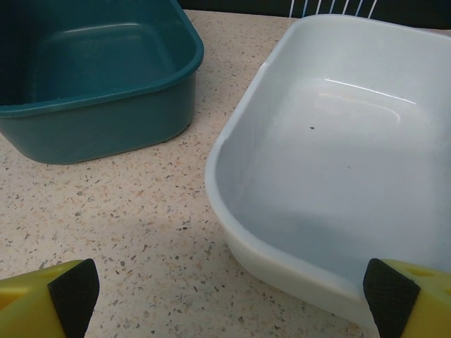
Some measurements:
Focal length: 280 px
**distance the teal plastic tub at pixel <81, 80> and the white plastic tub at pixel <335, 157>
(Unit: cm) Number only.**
25.3

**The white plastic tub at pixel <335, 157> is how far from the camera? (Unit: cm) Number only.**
22.5

